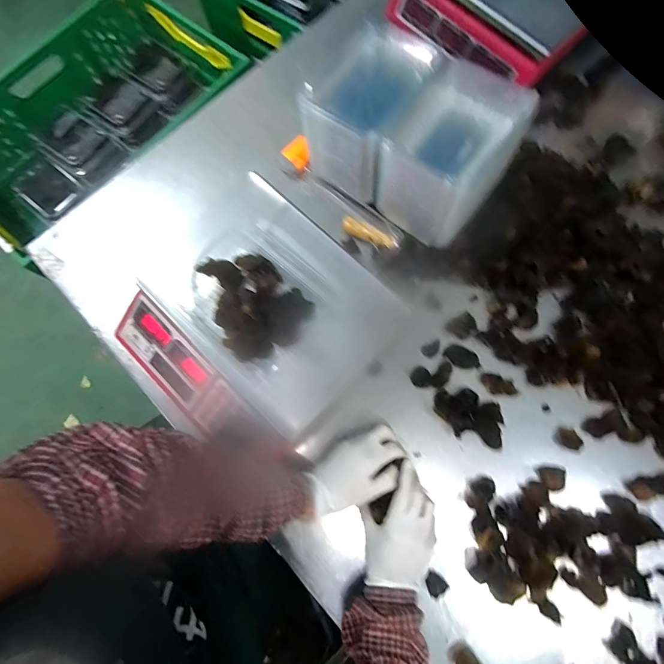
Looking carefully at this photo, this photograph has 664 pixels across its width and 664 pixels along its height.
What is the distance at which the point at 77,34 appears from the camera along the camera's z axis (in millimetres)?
782

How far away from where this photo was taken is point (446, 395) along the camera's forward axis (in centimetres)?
51.6

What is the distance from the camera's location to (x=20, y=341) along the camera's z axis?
4.583 feet

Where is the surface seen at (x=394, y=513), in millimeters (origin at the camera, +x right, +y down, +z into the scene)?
(75, 219, 437)

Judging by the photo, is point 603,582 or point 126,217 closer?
point 603,582

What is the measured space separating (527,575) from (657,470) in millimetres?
239

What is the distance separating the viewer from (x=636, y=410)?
501 mm

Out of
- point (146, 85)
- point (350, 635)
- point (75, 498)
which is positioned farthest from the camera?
point (146, 85)

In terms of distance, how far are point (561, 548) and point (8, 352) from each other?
1800 millimetres

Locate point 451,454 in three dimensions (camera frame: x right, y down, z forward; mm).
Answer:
(165, 169, 500)

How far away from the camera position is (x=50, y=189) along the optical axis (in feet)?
2.901

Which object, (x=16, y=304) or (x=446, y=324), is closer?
(x=446, y=324)

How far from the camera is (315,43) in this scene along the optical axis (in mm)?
694

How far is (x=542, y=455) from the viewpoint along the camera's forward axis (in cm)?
50.1

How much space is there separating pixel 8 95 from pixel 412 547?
44.38 inches

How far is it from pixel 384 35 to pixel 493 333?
46.6 cm

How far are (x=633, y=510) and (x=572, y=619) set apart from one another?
16.3 cm

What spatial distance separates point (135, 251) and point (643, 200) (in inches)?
33.64

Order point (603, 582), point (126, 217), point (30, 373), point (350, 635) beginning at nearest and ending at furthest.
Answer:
point (350, 635) → point (603, 582) → point (126, 217) → point (30, 373)

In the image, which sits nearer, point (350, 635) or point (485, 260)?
point (350, 635)

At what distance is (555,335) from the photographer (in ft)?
1.785

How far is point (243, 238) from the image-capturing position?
480 millimetres

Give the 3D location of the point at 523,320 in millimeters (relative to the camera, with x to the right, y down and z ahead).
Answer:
(285, -16, 539)
